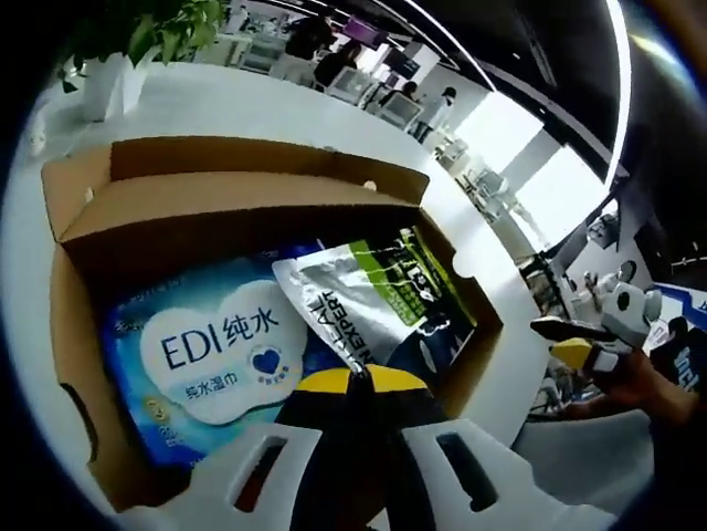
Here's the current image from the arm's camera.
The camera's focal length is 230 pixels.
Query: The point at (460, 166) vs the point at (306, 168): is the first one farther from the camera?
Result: Yes.
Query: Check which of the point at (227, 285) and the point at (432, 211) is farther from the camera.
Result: Farther: the point at (432, 211)
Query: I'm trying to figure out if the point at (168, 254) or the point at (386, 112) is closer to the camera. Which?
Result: The point at (168, 254) is the nearer one.
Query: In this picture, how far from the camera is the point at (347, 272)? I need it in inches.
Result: About 6.2 inches from the camera.
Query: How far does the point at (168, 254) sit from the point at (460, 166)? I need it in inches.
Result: I get 201.6 inches.
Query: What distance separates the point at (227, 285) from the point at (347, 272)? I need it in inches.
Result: That's roughly 3.1 inches.
